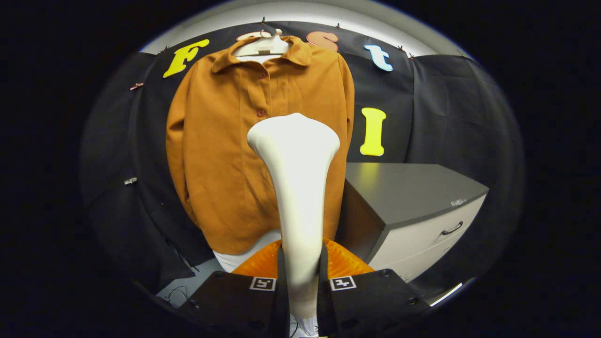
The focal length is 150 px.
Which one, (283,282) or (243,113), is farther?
(243,113)

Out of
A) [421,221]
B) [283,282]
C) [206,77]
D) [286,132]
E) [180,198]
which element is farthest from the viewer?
[180,198]

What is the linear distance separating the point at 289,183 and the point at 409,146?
1078 mm

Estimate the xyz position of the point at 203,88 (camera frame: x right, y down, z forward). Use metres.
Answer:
(-0.212, -0.211, 0.220)

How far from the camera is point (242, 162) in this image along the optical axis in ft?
0.938

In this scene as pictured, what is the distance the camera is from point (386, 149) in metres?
0.829

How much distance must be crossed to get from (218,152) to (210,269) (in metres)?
1.407

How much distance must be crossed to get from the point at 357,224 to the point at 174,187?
90.7cm

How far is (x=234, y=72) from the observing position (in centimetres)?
22.2

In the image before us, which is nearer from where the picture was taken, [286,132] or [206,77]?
[286,132]

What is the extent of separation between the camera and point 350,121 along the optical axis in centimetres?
30.0

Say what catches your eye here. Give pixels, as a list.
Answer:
- white hanger (263,46)
- dark booth wall (112,155)

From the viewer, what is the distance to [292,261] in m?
0.105

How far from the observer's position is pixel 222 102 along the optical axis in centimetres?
24.3

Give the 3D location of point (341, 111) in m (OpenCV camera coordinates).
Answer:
(0.078, -0.151, 0.285)

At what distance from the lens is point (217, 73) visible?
0.215m

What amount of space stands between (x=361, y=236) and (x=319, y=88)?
337mm

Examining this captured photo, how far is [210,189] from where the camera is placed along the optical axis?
279 millimetres
